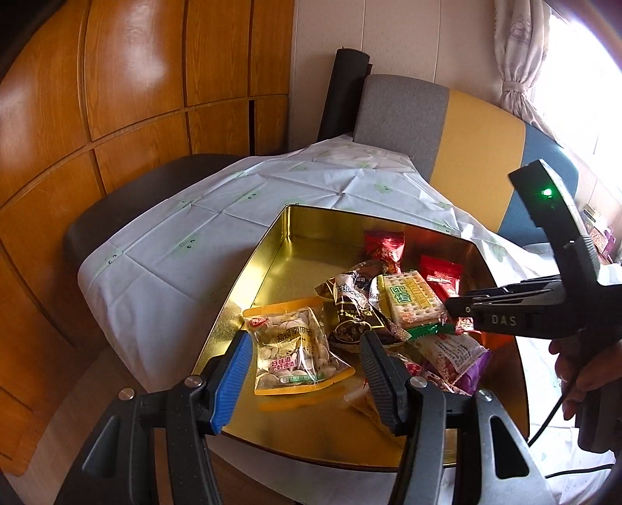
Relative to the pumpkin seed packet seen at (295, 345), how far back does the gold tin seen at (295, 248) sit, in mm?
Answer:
128 millimeters farther.
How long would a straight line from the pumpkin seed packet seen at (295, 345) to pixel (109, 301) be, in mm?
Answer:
About 257 millimeters apart.
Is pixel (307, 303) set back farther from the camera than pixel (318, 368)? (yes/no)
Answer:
Yes.
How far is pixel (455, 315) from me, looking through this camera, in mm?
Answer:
Depth: 180 millimeters.
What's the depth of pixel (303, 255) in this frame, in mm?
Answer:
Estimated at 313 millimeters.
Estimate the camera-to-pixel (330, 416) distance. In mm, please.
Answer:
It's roughly 170 millimeters from the lens.
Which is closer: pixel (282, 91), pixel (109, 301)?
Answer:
Pixel (109, 301) sits closer.
